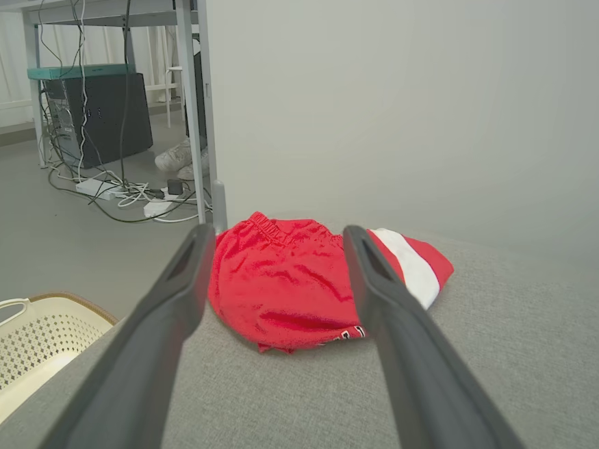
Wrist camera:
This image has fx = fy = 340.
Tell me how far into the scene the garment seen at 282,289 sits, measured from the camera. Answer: 299 mm
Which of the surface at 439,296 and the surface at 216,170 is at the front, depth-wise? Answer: the surface at 439,296
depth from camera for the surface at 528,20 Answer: 542 mm
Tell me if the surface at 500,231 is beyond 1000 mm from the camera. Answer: no
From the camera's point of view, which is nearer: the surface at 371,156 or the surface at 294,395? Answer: the surface at 294,395
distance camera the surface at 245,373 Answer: 257 mm
